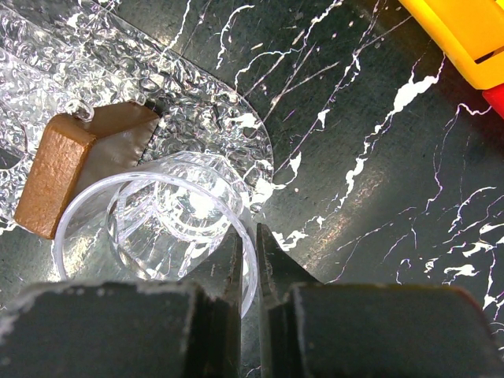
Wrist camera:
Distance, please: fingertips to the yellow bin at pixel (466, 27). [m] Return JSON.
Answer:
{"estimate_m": 0.135}
